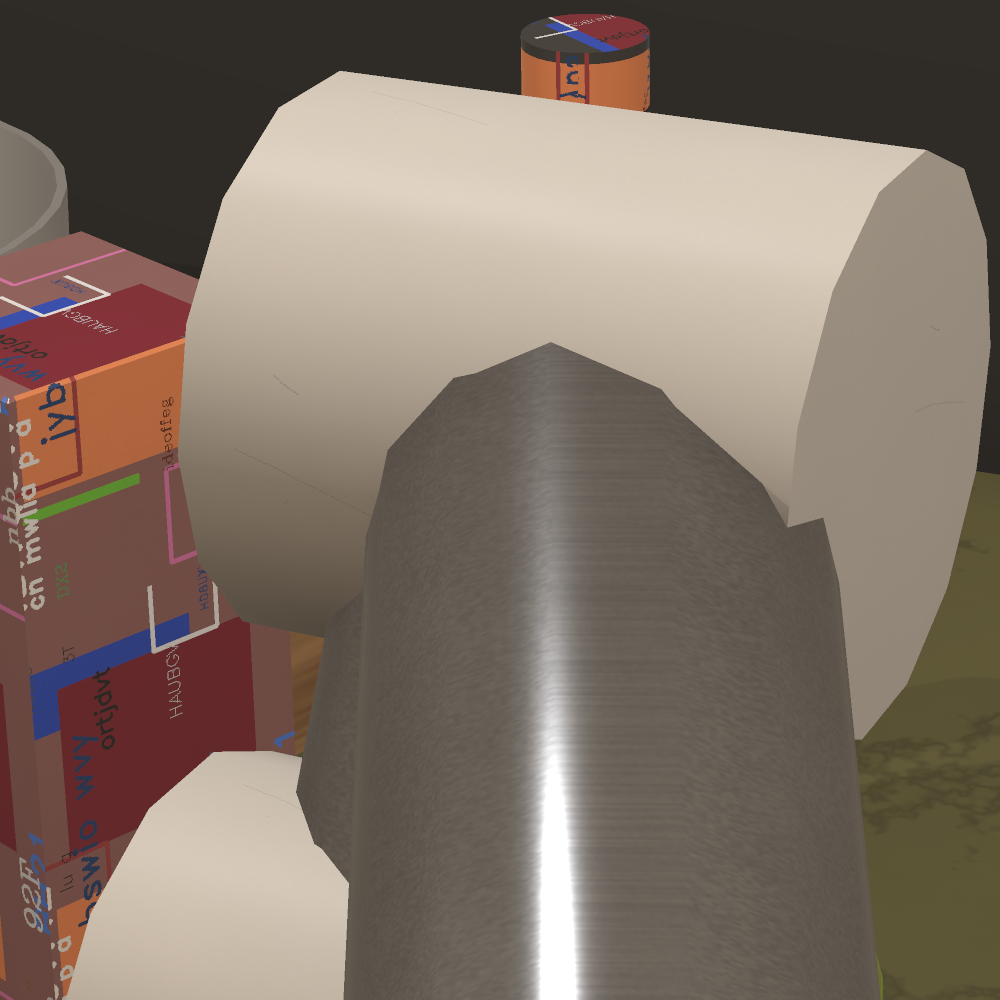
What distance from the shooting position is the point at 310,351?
0.497 meters

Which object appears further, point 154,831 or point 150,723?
point 150,723

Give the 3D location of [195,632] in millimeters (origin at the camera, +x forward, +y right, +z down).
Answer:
(813, -68, 29)

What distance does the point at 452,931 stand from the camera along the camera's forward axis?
0.412 metres

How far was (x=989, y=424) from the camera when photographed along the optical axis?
1.173 meters

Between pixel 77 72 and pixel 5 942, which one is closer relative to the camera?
pixel 5 942

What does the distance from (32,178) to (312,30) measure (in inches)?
4.85

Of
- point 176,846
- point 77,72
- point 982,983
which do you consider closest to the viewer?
point 176,846

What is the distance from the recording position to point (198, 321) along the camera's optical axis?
50.4 cm

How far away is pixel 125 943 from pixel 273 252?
9.7 cm

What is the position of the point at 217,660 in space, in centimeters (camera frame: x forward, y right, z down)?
(82.0, -6.3, 3.6)

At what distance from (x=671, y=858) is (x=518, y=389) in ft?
0.290

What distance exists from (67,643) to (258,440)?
0.964 ft

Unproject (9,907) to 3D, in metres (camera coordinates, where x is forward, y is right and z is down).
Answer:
(0.820, -0.110, 0.091)

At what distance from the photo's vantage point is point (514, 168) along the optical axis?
0.500 meters

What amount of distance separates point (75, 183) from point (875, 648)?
80.1 cm

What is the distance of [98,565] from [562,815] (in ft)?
1.251

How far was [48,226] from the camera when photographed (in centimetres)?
107.8

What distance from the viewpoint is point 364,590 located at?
0.493 m

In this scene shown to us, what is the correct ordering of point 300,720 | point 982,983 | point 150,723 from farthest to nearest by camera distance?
point 300,720, point 982,983, point 150,723

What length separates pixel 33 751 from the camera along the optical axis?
792 mm

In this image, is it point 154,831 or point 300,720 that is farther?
point 300,720

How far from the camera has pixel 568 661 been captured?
17.24 inches
